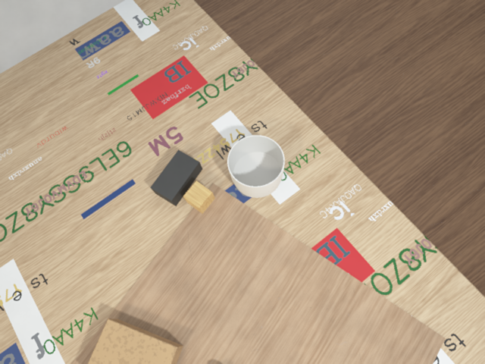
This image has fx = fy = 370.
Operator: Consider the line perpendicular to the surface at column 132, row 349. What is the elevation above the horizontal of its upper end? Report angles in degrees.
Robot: Approximately 90 deg.
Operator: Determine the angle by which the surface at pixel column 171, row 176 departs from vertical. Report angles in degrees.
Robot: Approximately 90 deg.
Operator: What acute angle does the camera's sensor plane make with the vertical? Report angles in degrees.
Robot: Approximately 68 deg.
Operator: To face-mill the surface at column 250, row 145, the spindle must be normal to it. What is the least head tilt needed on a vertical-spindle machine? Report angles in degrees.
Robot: Approximately 88 deg.
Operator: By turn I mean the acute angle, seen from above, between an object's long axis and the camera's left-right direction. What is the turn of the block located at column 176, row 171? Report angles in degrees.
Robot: Approximately 58 deg.
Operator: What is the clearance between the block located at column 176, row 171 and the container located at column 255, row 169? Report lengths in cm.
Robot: Approximately 4.1 cm.
